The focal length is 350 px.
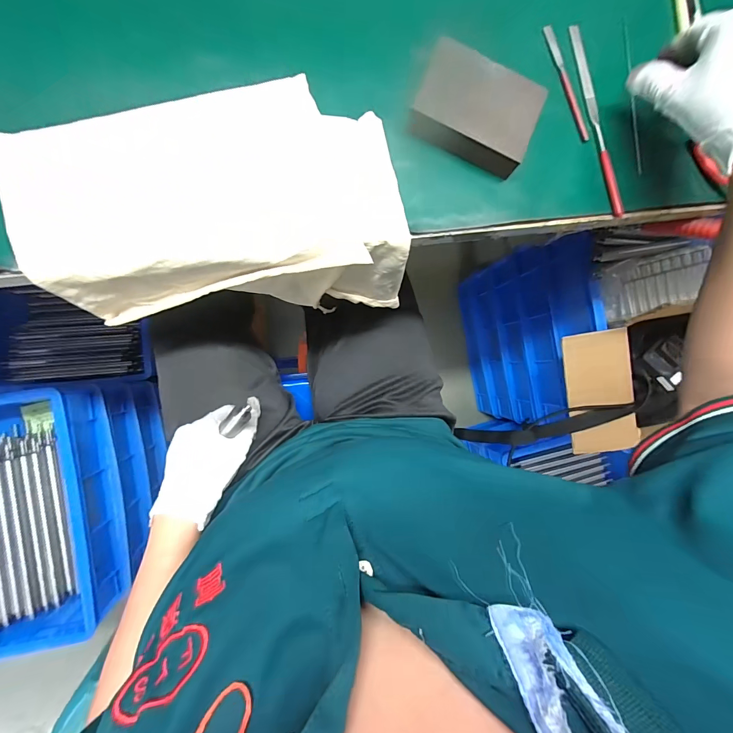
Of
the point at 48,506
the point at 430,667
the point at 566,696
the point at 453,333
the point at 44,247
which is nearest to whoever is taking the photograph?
the point at 566,696

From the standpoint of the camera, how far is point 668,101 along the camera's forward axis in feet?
0.864

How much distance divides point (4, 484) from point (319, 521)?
2.198 ft

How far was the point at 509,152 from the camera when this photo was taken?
0.925 feet

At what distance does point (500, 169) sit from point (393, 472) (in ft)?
0.859

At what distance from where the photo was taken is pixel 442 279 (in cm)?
108.1

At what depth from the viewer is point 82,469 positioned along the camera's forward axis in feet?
2.021

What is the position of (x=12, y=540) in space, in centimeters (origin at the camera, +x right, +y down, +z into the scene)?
(-57.5, 28.3, 57.2)

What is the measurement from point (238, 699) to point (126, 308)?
30.2 centimetres

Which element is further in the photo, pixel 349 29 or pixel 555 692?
pixel 349 29

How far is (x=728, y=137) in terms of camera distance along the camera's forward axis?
0.753ft

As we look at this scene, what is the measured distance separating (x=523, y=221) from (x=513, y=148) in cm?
5.6

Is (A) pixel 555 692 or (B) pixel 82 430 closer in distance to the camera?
(A) pixel 555 692

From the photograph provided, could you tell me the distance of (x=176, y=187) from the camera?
273mm

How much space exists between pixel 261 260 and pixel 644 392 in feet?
1.842

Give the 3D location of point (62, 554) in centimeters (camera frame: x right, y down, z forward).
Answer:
(-51.4, 31.7, 59.5)

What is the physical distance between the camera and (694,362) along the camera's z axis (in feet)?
0.952

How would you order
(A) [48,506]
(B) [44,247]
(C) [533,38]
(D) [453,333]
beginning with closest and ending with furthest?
(B) [44,247] < (C) [533,38] < (A) [48,506] < (D) [453,333]

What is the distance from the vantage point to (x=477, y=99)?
0.918 ft

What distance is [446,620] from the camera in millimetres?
151

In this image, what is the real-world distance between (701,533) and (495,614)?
13.1cm

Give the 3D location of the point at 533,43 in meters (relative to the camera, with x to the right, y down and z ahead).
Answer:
(0.148, -0.286, 0.312)

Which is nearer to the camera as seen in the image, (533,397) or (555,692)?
(555,692)
